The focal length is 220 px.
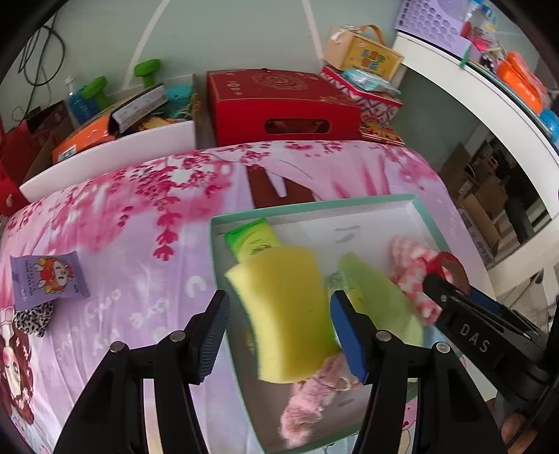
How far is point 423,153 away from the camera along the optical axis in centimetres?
104.5

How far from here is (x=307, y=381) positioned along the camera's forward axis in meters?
0.12

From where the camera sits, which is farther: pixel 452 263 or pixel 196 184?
pixel 196 184

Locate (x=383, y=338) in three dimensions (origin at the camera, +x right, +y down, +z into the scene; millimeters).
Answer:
(42, 39, 72)

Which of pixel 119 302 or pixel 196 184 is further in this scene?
pixel 196 184

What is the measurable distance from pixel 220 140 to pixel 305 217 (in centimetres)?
23.7

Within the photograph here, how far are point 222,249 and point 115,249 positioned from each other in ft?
0.44

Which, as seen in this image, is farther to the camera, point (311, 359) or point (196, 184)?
point (196, 184)

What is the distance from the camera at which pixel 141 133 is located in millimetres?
253

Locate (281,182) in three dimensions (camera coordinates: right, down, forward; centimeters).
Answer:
(0.4, -7.7, 28.2)

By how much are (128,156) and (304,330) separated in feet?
1.16

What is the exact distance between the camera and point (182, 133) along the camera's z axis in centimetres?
28.6

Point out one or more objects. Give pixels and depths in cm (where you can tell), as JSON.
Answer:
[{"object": "teal-rimmed box", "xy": [314, 206], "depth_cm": 24.1}, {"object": "purple packet", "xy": [47, 281]}, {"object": "yellow sponge", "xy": [287, 311], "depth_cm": 13.7}, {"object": "floral cloth", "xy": [140, 210], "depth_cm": 22.9}]

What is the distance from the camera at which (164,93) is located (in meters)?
0.33

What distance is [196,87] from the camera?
444 millimetres

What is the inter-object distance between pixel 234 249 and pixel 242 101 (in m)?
0.29

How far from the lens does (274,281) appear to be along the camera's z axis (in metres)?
0.14

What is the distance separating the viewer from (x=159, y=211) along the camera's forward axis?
23.2 centimetres
